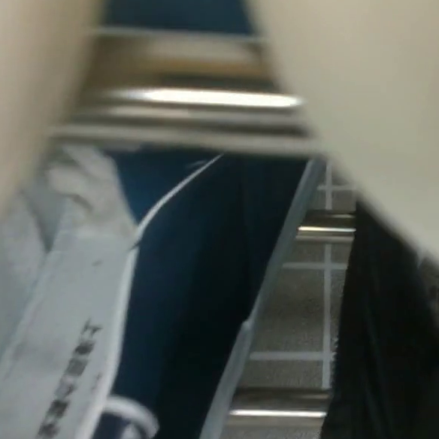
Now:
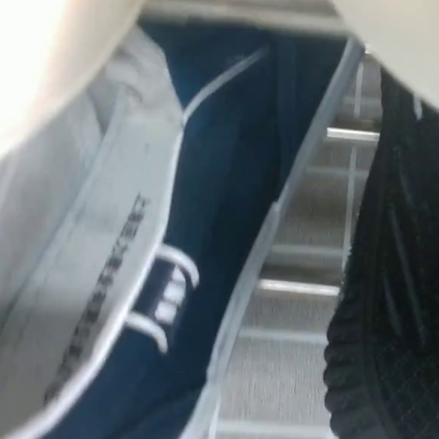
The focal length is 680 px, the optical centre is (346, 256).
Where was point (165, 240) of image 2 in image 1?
[116, 389]
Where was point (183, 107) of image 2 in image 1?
[138, 220]
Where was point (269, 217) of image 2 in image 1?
[240, 337]
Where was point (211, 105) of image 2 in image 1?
[170, 214]
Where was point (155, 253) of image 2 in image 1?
[104, 406]
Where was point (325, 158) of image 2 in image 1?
[298, 253]
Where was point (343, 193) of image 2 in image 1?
[319, 288]
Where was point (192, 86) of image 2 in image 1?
[147, 196]
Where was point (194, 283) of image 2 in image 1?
[151, 436]
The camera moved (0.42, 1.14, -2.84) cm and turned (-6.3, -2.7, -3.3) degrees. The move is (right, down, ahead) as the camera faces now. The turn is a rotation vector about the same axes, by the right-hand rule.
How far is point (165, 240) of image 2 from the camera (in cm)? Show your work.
In image 1: (116, 389)
Lens distortion: small
Corrected for the turn = (116, 389) rotated by (6.3, 2.7, 3.3) degrees = (149, 299)
Disparity in y = 299 - 240 = 59 px
Pixels from centre = 299 - 256 = 43 px
Depth = (focal length * move down - pixels from centre * move ahead) / disparity = (680 * 1.14 - 43 * (-2.84)) / 59 = (775.2 - (-122.12)) / 59 = 897.32 / 59 = 15.2 cm
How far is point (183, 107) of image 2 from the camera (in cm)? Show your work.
In image 1: (138, 220)
Lens distortion: small
Corrected for the turn = (138, 220) rotated by (6.3, 2.7, 3.3) degrees = (175, 134)
Disparity in y = 134 - 107 = 27 px
Pixels from centre = 134 - 256 = -122 px
Depth = (focal length * move down - pixels from centre * move ahead) / disparity = (680 * 1.14 - (-122) * (-2.84)) / 27 = (775.2 - 346.48) / 27 = 428.72 / 27 = 15.9 cm
